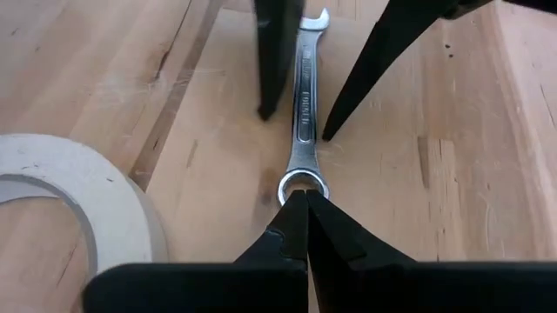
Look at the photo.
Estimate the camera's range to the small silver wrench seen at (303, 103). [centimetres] About 14.5 centimetres
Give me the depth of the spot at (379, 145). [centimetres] About 14.0 centimetres
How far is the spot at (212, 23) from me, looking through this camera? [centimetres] About 16.6 centimetres
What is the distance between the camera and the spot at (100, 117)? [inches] About 5.5 inches
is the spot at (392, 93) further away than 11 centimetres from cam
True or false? True
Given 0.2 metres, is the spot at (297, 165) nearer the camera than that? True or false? True
